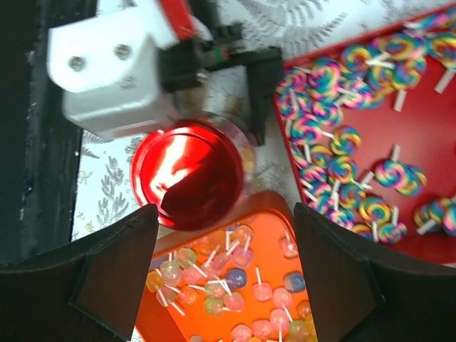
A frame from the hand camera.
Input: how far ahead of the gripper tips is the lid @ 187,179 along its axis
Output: Approximately 15 millimetres.
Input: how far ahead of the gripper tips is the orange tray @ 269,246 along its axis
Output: Approximately 49 millimetres.
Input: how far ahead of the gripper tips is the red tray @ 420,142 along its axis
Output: Approximately 99 millimetres.
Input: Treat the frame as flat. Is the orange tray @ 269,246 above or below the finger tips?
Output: Below.
